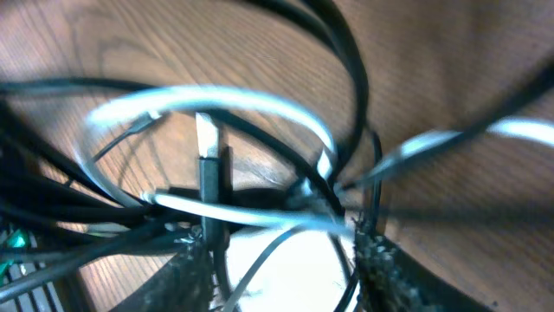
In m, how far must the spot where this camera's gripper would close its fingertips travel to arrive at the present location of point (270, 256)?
0.09

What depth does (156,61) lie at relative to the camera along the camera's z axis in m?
0.26

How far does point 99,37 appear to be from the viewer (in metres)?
0.31

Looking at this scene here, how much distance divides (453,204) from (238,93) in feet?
0.51

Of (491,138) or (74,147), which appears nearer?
(491,138)

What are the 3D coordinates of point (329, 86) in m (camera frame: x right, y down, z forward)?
(0.036, -0.044, 0.183)

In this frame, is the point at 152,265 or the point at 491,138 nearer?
the point at 491,138

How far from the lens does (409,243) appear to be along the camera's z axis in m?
0.15

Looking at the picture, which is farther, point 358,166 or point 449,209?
point 358,166

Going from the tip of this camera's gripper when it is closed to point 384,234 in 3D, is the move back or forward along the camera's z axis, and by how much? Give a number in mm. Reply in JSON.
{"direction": "forward", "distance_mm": 58}

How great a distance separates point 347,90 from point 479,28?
7.6 centimetres

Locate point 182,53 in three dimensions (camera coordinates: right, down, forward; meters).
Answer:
(-0.082, -0.090, 0.249)

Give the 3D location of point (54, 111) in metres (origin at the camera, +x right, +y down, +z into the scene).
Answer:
(-0.256, -0.050, 0.324)

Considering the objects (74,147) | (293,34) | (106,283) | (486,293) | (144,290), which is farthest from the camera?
(74,147)

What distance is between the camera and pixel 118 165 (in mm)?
259

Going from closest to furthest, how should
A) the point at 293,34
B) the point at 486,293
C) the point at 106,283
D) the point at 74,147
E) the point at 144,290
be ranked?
the point at 144,290 → the point at 486,293 → the point at 293,34 → the point at 106,283 → the point at 74,147

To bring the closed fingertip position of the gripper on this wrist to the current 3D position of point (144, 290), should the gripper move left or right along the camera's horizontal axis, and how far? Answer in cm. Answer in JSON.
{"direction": "left", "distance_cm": 3.0}

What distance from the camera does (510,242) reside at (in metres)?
0.13

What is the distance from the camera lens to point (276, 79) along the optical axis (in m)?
0.20

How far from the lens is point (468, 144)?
0.472 ft

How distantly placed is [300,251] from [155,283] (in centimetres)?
11.6

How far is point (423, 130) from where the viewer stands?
154mm

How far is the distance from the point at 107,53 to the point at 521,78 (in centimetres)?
34.9

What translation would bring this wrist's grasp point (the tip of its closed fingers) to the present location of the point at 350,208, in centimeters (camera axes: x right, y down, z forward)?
(4.4, -0.4, 6.9)

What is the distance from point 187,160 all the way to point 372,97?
5.70 inches

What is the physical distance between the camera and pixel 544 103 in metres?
0.13

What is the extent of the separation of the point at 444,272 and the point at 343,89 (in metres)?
0.12
